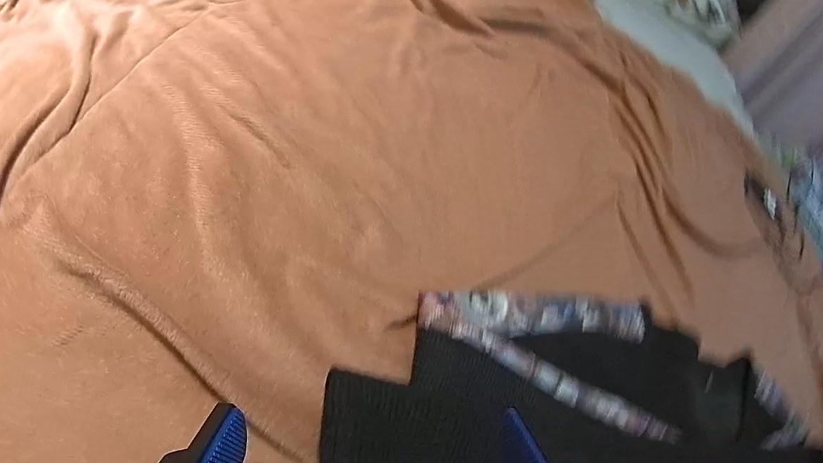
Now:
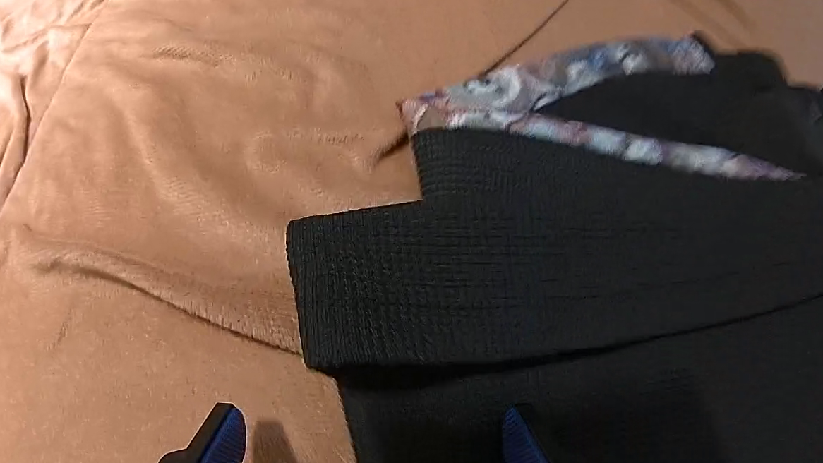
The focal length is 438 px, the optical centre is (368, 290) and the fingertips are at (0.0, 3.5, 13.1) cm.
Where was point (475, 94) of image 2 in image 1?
[475, 311]
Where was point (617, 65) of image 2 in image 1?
[578, 322]
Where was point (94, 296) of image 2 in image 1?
[113, 325]
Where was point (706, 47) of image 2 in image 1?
[646, 316]
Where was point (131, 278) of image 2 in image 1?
[159, 327]
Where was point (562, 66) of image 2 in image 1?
[540, 307]
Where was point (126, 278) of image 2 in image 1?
[154, 325]
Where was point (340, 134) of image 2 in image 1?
[367, 293]
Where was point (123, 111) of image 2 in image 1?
[188, 155]
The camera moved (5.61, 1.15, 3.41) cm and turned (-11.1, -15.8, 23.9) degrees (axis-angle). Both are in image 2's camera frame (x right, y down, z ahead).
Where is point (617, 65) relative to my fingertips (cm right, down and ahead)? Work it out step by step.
Match in image 1: (578, 322)
Lens distortion: too large to triangulate
Estimated depth ≈ 14.7 cm
Right of the camera ≈ 10.7 cm
Down from the camera ≈ -9.7 cm
Offset = (right, down, depth) − fingertips = (10.7, -9.7, 14.7) − (0.0, 3.5, 13.1) = (10.7, -13.2, 1.6) cm
Between the fingers? no
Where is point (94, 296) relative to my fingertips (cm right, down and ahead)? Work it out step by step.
Match in image 1: (113, 325)
Lens distortion: too large to triangulate
Estimated depth ≈ 14.5 cm
Right of the camera ≈ -10.6 cm
Down from the camera ≈ 0.2 cm
Offset = (right, down, depth) − fingertips = (-10.6, 0.2, 14.5) − (0.0, 3.5, 13.1) = (-10.6, -3.3, 1.4) cm
Between the fingers? no
